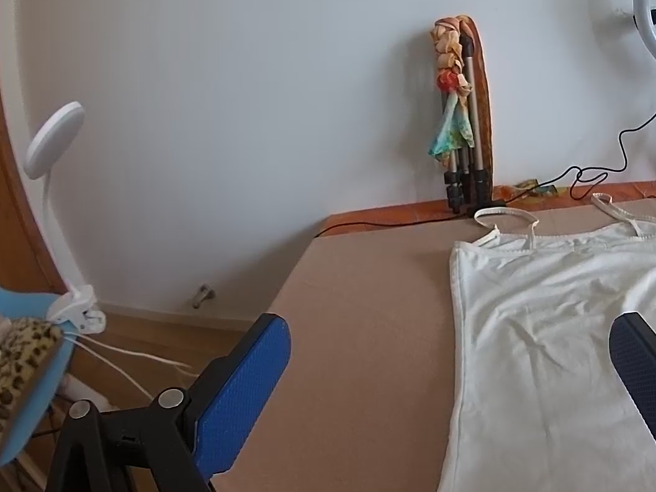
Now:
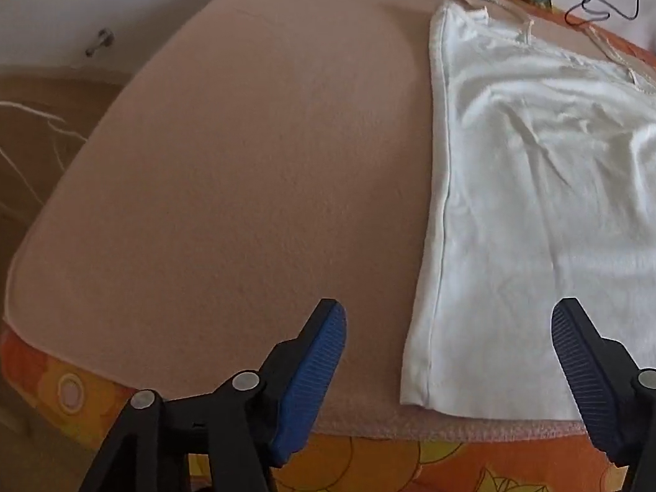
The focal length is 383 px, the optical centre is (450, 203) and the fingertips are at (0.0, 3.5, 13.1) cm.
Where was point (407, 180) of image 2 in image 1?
[437, 400]
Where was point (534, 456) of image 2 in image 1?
out of view
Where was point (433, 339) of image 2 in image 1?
out of view
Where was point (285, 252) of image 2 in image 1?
[363, 456]
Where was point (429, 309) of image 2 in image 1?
[449, 477]
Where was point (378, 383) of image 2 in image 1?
out of view
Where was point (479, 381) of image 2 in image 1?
out of view
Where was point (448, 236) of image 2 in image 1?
[462, 433]
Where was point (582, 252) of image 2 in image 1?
[570, 416]
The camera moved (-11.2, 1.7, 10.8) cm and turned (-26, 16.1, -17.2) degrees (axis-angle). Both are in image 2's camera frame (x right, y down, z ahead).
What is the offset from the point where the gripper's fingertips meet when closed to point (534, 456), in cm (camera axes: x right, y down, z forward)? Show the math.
Same point in image 1: out of view, so can't triangulate
Depth by eye ≈ 16.0 cm
Right of the camera ≈ 4.3 cm
Down from the camera ≈ 12.8 cm
From the fingertips = (right, down, depth) - fingertips = (4.3, 12.8, 16.0) - (0.0, 3.5, 13.1) = (4.3, 9.3, 2.9) cm
Between the fingers? no
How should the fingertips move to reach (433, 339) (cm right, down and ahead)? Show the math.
Same point in image 1: out of view, so can't triangulate
Depth by eye ≈ 17.9 cm
Right of the camera ≈ -0.8 cm
Down from the camera ≈ 6.6 cm
From the fingertips = (right, down, depth) - fingertips = (-0.8, 6.6, 17.9) - (0.0, 3.5, 13.1) = (-0.8, 3.1, 4.8) cm
Between the fingers? no
